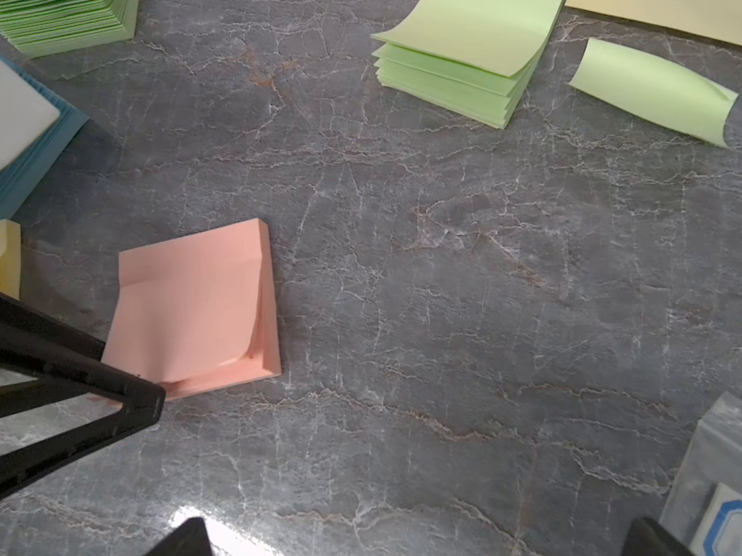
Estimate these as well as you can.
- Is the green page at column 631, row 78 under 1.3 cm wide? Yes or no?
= no
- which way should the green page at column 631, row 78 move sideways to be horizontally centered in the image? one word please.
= left
